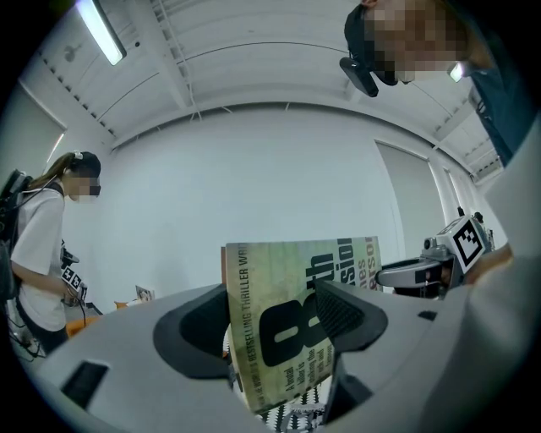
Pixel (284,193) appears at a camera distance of 36.1 inches.
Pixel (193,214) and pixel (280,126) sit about 44.8 inches from each other.
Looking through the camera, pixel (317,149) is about 40.0 inches away.
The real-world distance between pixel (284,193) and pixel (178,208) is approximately 34.2 inches.
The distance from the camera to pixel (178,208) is 36.0 inches.
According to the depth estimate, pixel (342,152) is 39.7 inches from the camera.
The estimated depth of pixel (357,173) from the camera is 37.5 inches.
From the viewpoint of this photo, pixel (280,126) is 43.3 inches away.
